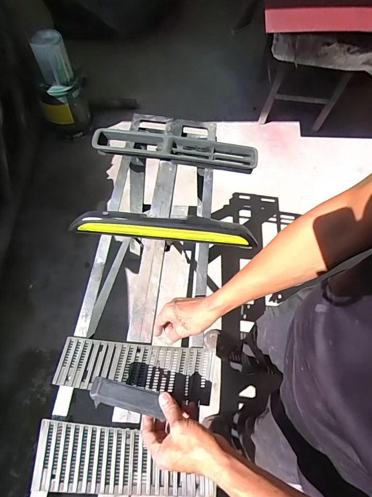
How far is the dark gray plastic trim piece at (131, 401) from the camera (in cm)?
46.7
